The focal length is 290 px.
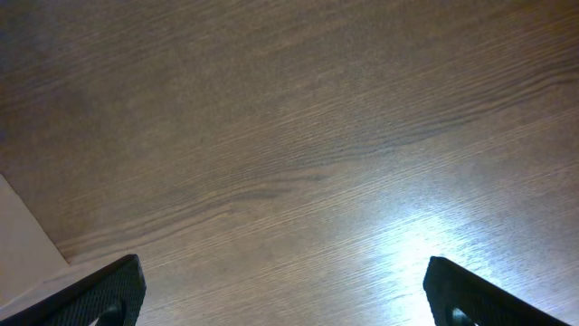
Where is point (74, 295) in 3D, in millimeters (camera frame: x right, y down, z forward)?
(-48, 30, 66)

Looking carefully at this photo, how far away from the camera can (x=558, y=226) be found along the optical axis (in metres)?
0.309

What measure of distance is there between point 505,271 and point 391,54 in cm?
26.1

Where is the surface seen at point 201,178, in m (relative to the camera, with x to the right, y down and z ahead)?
(-0.086, 0.017, 0.295)

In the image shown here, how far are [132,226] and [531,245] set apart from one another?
42.1 cm

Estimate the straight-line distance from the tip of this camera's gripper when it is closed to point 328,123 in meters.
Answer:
0.214

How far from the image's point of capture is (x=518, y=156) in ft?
0.983

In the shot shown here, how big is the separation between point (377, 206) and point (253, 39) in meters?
0.207

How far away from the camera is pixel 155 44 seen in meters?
0.280

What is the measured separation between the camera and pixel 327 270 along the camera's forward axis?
12.16 inches

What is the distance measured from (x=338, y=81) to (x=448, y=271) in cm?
23.2

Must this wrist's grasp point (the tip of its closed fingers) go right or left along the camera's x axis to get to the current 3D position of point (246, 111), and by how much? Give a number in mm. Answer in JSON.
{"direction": "left", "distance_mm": 39}

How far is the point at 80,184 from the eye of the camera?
11.55 inches

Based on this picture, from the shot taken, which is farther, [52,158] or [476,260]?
[476,260]

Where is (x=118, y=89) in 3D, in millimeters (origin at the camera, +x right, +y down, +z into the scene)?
(-164, -71, 284)

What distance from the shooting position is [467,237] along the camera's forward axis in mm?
308

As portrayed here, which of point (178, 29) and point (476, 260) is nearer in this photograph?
point (178, 29)

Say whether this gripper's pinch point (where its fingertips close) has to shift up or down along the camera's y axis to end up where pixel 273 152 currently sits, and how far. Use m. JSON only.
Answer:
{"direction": "up", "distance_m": 0.044}

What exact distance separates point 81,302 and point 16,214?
30.9 cm

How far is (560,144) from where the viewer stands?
299mm

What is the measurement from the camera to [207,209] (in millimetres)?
299

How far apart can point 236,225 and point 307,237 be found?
74 millimetres

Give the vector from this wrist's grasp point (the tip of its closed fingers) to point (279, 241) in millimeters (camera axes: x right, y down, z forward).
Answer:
(-8, 47, 209)

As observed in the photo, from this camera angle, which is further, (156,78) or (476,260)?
(476,260)

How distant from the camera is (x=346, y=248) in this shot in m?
0.306
